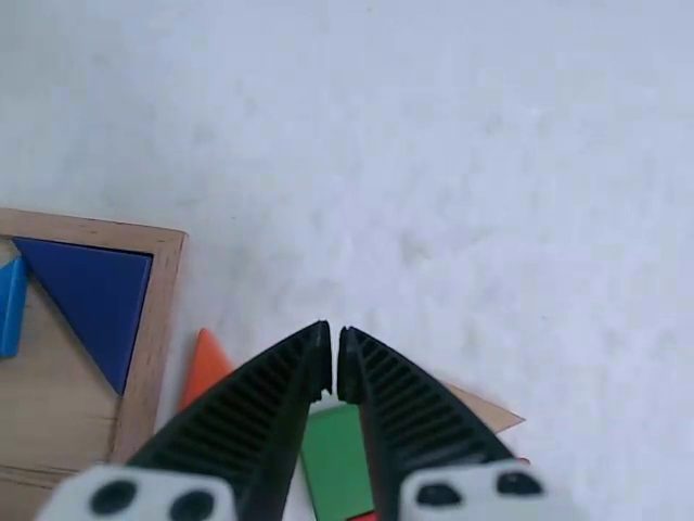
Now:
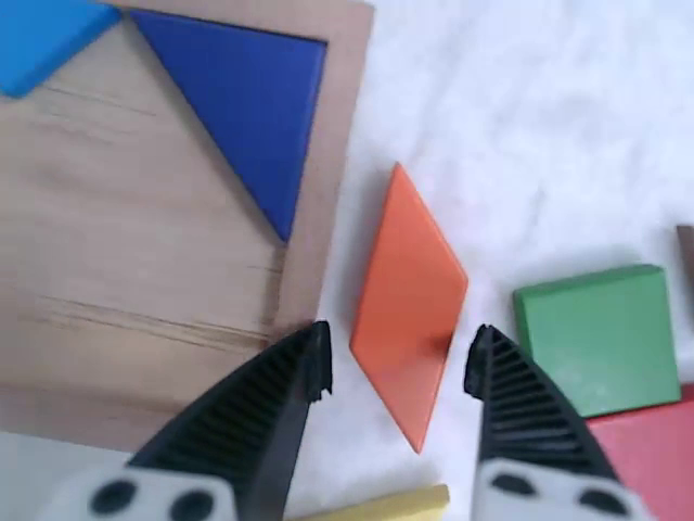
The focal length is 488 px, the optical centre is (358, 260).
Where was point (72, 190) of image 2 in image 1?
out of view
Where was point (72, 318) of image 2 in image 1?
out of view
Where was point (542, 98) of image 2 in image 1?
[306, 280]
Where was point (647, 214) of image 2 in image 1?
hidden
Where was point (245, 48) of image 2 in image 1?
[95, 261]
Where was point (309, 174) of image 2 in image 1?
[139, 341]
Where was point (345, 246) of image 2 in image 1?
[171, 394]
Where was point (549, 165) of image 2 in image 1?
hidden
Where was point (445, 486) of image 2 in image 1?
out of view
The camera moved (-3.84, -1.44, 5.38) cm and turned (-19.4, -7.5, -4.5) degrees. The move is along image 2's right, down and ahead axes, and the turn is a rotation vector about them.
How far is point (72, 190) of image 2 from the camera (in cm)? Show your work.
Match in image 1: out of view, so can't triangulate
Depth ≈ 12.1 cm
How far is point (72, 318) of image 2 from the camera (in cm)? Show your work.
Match in image 1: out of view, so can't triangulate
Depth ≈ 12.7 cm
